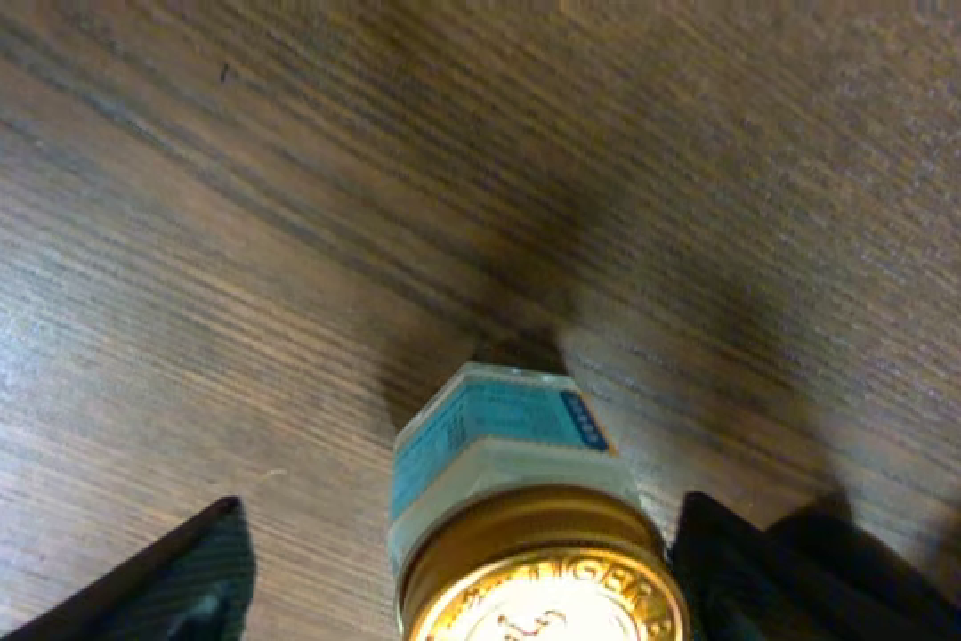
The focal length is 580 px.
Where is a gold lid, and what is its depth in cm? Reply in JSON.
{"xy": [540, 568], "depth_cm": 6.9}
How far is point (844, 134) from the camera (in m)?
0.108
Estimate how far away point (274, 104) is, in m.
0.100
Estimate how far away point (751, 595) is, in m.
0.072
